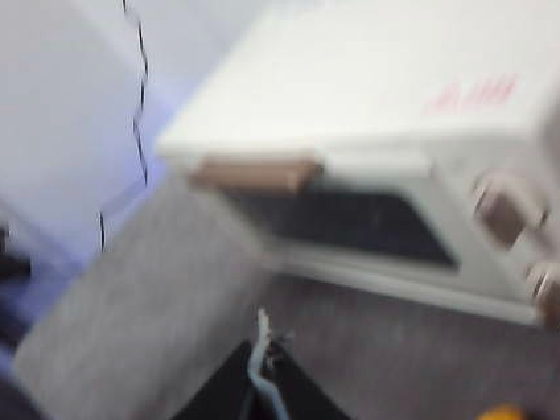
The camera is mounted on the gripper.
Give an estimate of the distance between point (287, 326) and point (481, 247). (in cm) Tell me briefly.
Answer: Straight-line distance, point (287, 326) to point (481, 247): 26.0 cm.
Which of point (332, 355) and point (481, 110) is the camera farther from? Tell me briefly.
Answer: For point (332, 355) versus point (481, 110), the deeper object is point (332, 355).
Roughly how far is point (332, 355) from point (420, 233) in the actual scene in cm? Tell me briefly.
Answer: Point (332, 355) and point (420, 233) are 17.6 cm apart.
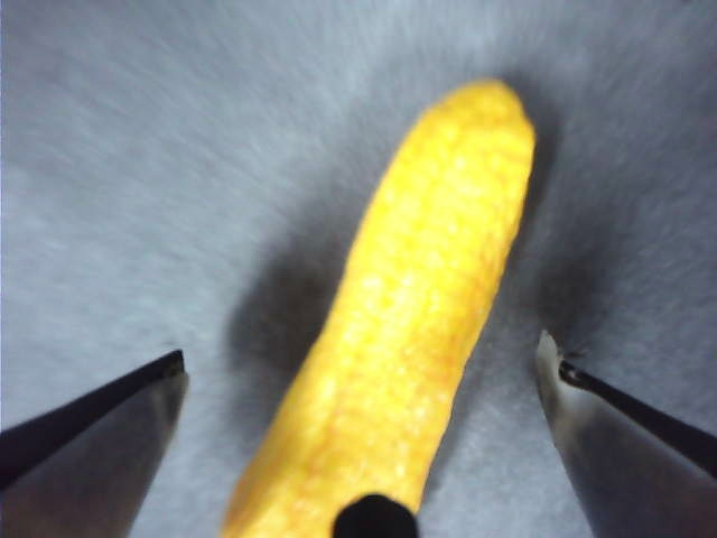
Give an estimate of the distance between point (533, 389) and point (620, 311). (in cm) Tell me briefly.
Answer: Straight-line distance, point (533, 389) to point (620, 311): 3.1 cm.
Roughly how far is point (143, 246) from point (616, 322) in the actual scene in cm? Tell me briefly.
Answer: Point (143, 246) and point (616, 322) are 13.3 cm apart.
